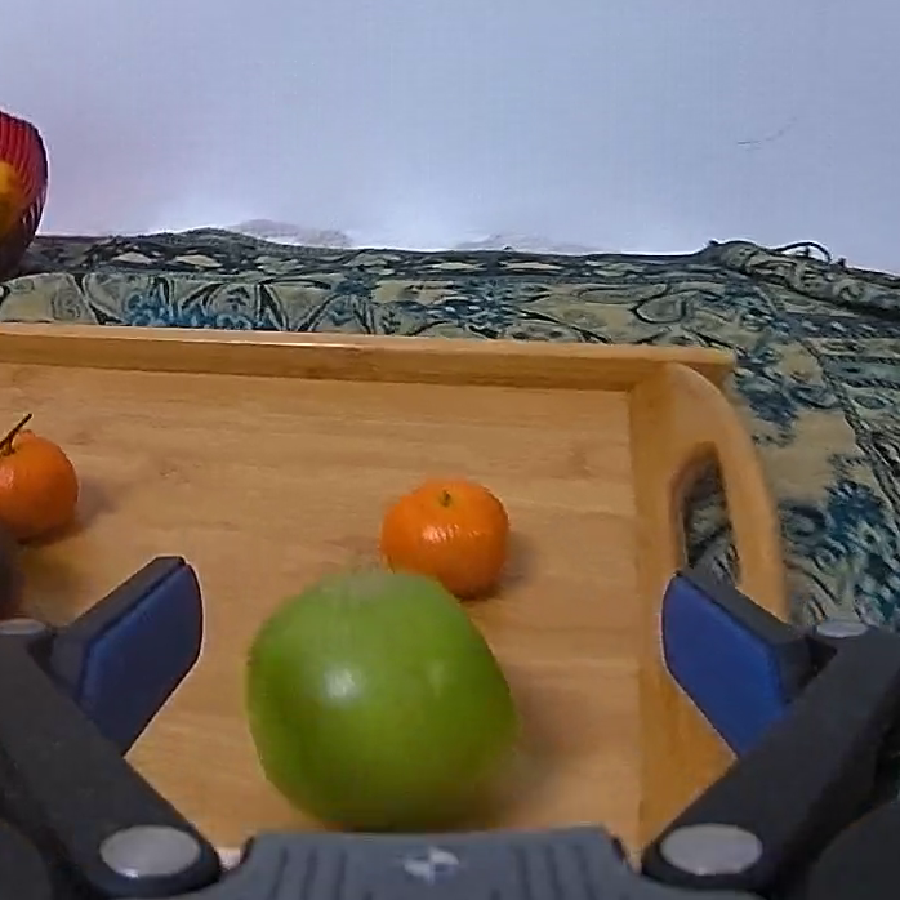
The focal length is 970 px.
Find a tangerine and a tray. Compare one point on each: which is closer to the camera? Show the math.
Tangerine: pixel (449, 531), depth ≈ 27.0 cm
Tray: pixel (255, 455), depth ≈ 35.7 cm
Compare the depths: 27.0 < 35.7
Answer: tangerine
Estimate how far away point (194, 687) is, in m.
0.248
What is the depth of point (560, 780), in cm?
21.6
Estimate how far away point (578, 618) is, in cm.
27.1
